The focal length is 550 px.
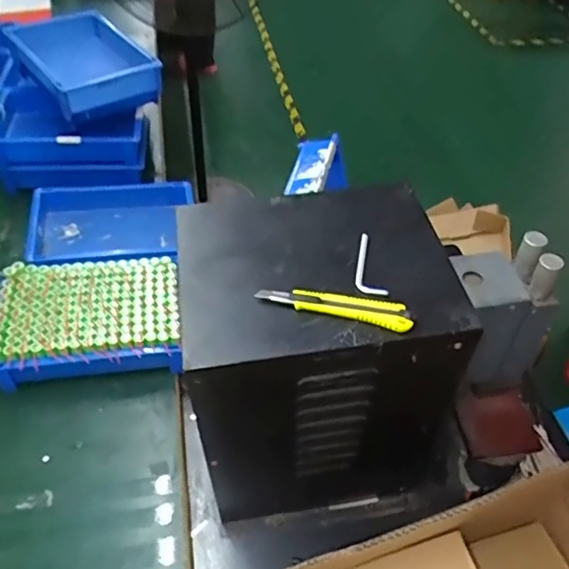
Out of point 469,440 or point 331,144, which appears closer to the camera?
point 469,440

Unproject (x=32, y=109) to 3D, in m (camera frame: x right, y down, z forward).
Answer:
(-0.576, -0.398, 1.247)

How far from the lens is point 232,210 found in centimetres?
59.5

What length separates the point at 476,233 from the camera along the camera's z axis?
134.6 centimetres

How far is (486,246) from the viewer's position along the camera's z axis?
134.9 centimetres

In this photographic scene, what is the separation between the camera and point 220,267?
0.56 m

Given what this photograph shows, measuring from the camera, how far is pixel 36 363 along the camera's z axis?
791mm

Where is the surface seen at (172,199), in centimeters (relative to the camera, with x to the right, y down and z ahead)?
(-22.9, -17.5, 112.3)

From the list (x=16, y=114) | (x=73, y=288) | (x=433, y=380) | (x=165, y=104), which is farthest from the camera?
(x=165, y=104)

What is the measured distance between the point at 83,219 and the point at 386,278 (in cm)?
75.8

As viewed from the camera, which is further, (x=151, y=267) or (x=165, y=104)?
(x=165, y=104)

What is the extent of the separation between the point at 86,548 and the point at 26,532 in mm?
81

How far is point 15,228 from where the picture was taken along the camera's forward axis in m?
1.08

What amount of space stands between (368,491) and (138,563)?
0.33 m

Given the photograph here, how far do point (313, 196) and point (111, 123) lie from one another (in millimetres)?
653

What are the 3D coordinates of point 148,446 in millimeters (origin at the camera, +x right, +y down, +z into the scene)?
(-197, 236, 794)

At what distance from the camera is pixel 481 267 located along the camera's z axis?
571 mm

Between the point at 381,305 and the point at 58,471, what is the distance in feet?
1.78

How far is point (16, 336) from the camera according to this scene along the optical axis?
80.9 cm

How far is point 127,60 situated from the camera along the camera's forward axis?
121.2 centimetres

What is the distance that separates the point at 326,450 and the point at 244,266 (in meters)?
0.23

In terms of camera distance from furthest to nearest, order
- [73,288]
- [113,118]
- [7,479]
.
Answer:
[113,118] > [73,288] > [7,479]

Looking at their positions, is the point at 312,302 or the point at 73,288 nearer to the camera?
the point at 312,302
